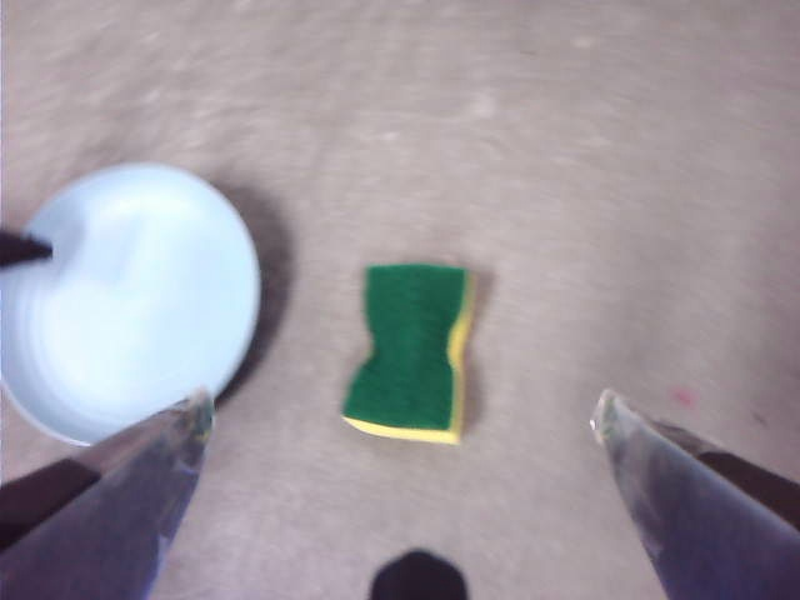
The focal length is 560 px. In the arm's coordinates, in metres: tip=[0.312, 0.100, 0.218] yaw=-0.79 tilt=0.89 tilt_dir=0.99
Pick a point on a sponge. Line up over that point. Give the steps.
Sponge: at (406, 390)
Spot straight below the gripper: (493, 519)
Gap right in the image ≈ -0.042 m
Gap up in the image ≈ 0.064 m
Image right, in the arm's axes = (cos(yaw), sin(yaw)) = (cos(-0.79), sin(-0.79)) = (0.704, -0.710)
Image up, in the arm's axes = (-sin(yaw), cos(yaw)) = (0.710, 0.704)
Move = gap right × image right + gap up × image up = -0.042 × (0.704, -0.710) + 0.064 × (0.710, 0.704) = (0.016, 0.075) m
Goal = tip + move = (0.312, 0.100) + (0.016, 0.075) = (0.328, 0.175) m
Length of the move = √(0.016² + 0.075²) = 0.077 m
Lined up before moving (within 0.02 m)? 0.077 ≥ 0.02, so no
